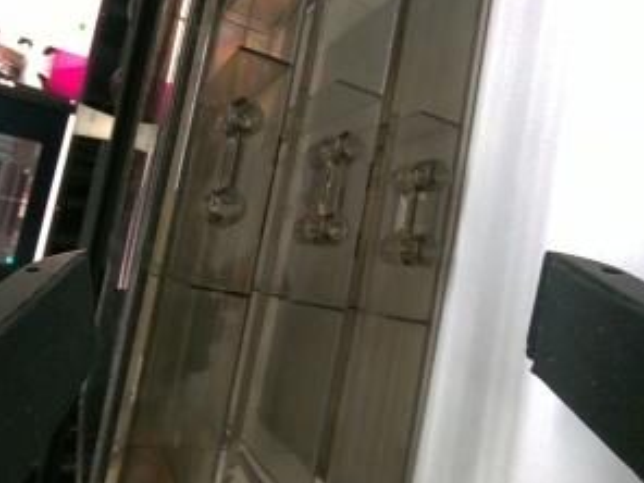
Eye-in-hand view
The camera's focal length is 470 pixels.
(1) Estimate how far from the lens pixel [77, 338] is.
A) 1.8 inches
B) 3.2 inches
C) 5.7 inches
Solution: B) 3.2 inches
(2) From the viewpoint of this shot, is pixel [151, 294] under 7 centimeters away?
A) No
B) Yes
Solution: A) No
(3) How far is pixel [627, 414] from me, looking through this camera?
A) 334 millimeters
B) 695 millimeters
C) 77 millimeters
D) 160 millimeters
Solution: C) 77 millimeters
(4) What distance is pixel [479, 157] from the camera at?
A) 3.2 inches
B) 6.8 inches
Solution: B) 6.8 inches
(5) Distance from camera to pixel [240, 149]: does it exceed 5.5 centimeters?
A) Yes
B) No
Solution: A) Yes
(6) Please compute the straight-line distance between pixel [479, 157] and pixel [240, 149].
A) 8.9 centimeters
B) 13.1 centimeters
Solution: A) 8.9 centimeters
